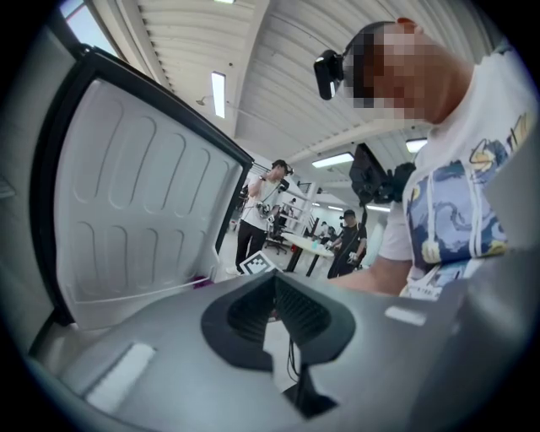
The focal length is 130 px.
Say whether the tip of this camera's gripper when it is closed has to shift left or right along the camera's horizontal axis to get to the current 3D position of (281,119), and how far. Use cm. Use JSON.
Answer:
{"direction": "right", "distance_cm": 16.0}

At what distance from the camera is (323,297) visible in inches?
2.57

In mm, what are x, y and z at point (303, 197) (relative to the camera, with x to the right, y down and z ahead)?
(1019, -440, 4151)

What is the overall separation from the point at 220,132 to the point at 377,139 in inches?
95.34

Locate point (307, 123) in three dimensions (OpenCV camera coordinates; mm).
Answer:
(648, -1641, 2052)

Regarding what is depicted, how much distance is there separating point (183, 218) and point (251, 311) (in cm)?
23.5

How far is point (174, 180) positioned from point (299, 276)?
246 millimetres

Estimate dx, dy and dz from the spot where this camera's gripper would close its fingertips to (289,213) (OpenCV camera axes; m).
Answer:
(0.552, 0.017, 4.034)

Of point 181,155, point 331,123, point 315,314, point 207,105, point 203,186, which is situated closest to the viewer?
point 315,314

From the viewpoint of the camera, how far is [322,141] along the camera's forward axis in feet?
7.719

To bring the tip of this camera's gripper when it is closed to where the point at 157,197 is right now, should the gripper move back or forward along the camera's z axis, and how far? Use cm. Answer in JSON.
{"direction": "forward", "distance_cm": 6.3}

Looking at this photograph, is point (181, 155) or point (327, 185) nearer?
point (181, 155)

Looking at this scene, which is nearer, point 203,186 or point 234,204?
point 203,186

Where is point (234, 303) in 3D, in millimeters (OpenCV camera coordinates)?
(-22, 53, 61)

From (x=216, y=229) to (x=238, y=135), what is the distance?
4039 millimetres

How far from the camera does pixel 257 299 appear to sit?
0.079 m

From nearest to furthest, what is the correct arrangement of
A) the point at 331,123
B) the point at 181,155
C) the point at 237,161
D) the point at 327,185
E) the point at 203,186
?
the point at 181,155 < the point at 203,186 < the point at 237,161 < the point at 331,123 < the point at 327,185

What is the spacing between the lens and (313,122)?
1966mm

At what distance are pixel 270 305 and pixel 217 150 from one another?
283 millimetres

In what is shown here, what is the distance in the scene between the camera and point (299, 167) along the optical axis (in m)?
3.941

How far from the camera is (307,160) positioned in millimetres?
3306

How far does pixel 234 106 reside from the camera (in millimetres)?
1915

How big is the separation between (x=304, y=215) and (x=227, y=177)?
402.8cm

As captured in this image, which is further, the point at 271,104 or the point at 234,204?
the point at 271,104

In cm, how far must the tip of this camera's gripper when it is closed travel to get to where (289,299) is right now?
3.1

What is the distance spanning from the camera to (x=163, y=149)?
156 mm

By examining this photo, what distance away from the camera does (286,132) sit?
8.506ft
